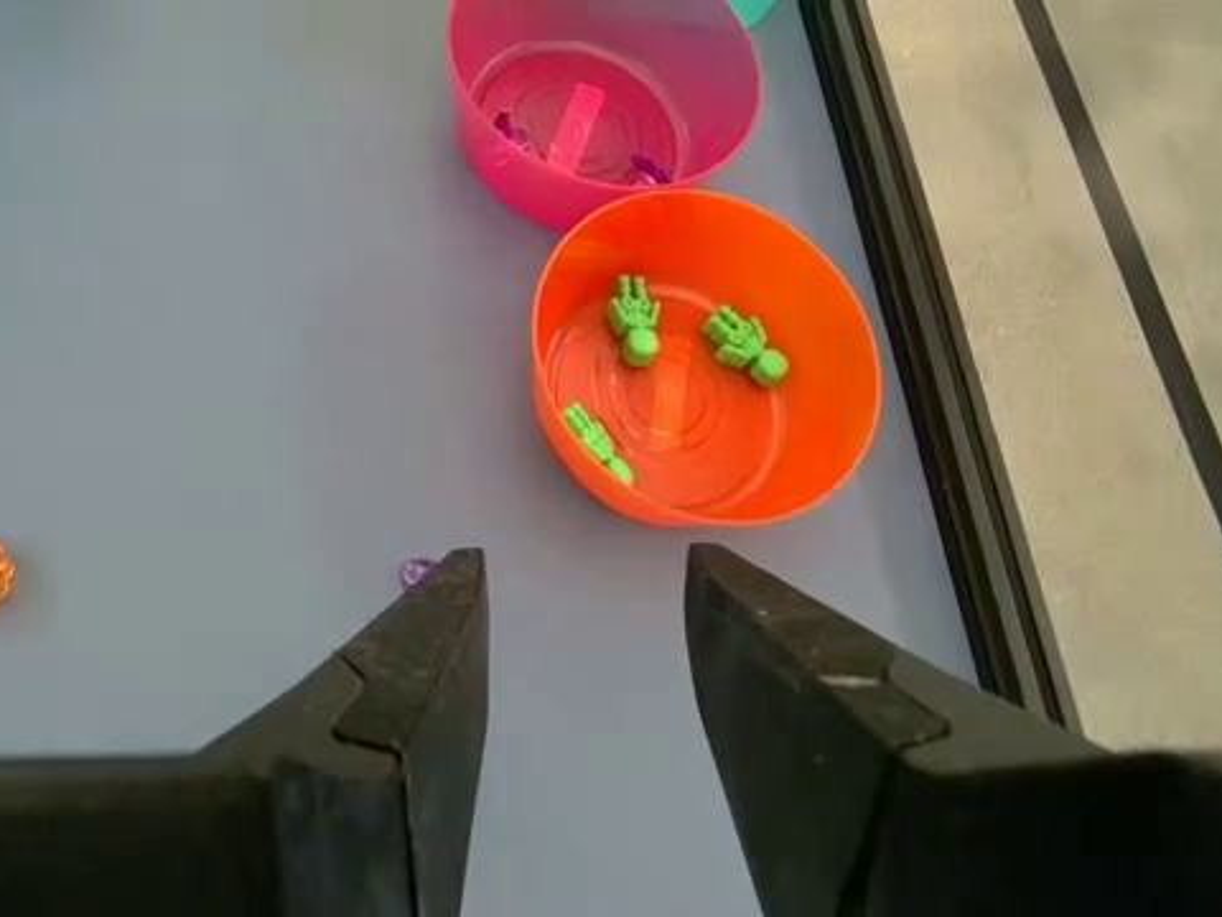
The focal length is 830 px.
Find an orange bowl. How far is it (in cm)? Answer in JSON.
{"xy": [709, 362], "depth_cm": 31.1}
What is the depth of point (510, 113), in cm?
33.2
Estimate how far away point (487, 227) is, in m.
0.315
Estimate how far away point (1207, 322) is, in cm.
146.9
